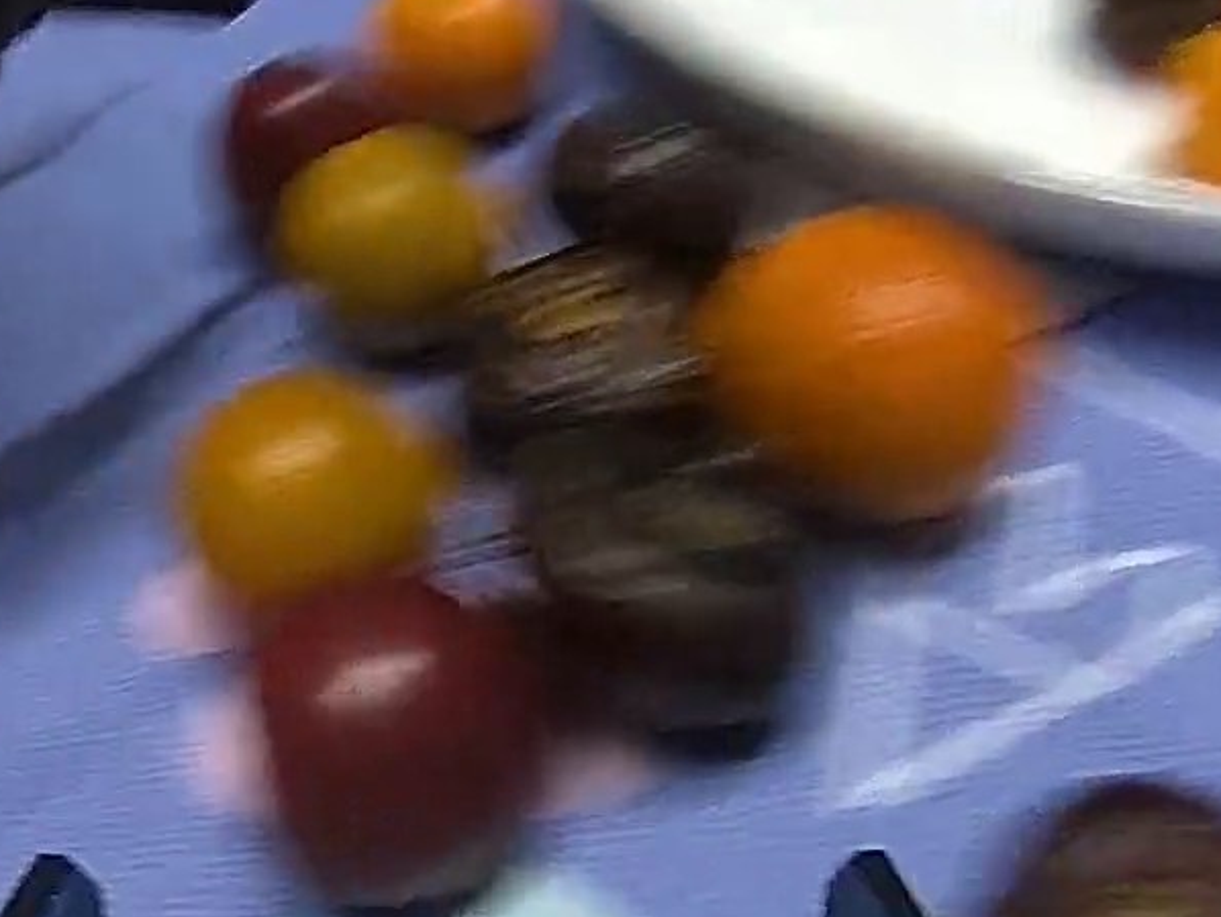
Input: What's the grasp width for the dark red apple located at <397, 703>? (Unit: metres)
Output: 0.031
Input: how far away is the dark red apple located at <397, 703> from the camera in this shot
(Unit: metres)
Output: 0.131
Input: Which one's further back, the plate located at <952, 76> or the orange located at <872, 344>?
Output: plate
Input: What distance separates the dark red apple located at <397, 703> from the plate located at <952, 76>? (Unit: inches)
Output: 7.1
